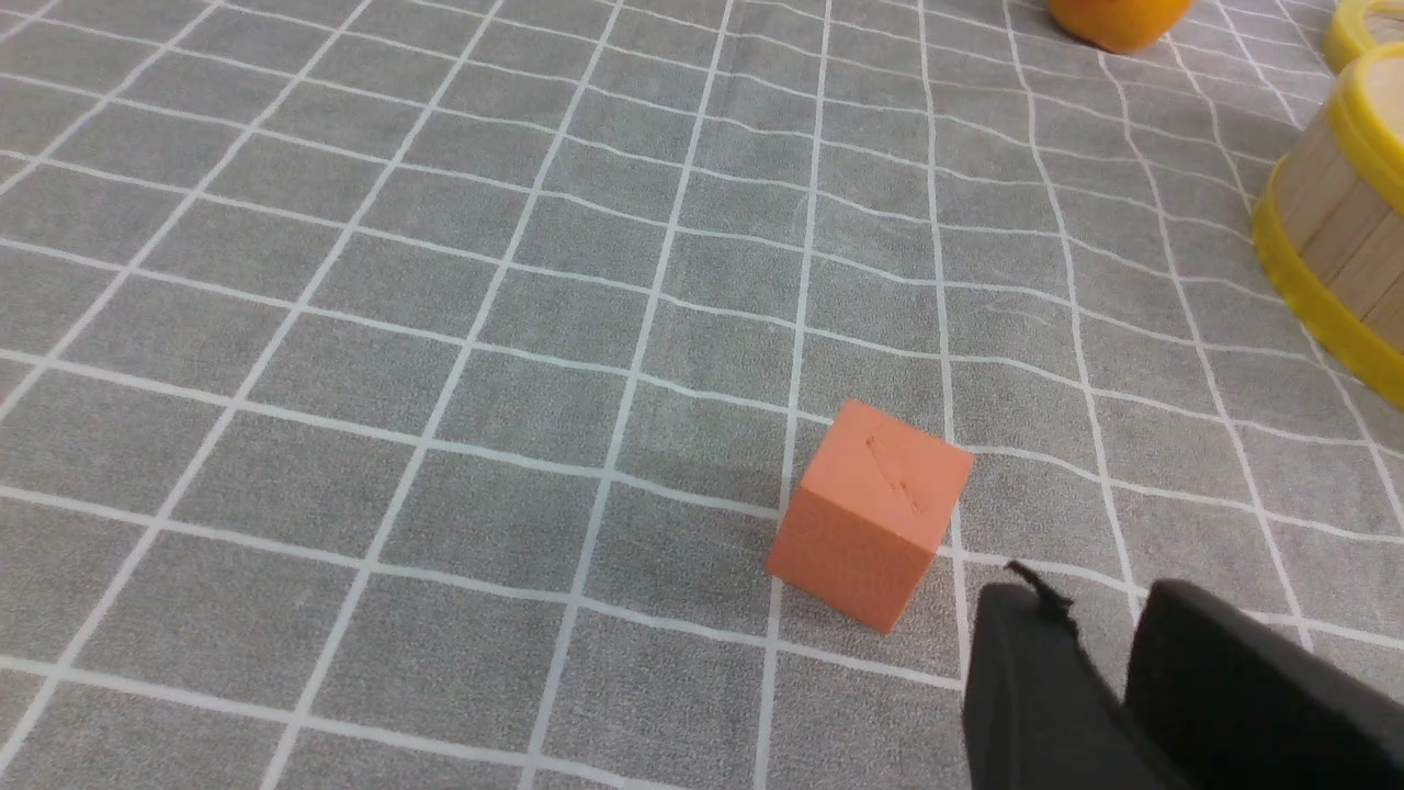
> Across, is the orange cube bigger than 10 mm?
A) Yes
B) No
A
